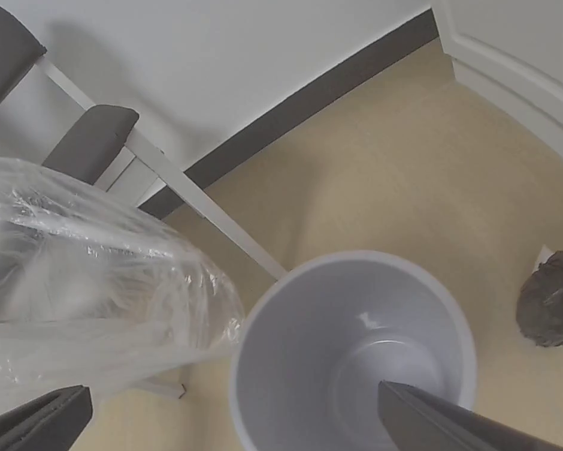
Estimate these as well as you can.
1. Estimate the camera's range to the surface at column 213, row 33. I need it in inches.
The depth is 26.2 inches.
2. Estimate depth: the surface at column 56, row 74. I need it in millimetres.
It's 506 millimetres away.
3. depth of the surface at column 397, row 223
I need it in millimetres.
I'd estimate 579 millimetres.
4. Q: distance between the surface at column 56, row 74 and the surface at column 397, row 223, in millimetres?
Estimated: 760 millimetres.
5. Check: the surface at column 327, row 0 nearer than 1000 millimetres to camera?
yes
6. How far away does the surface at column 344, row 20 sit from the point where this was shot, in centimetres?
72.3 centimetres, roughly.
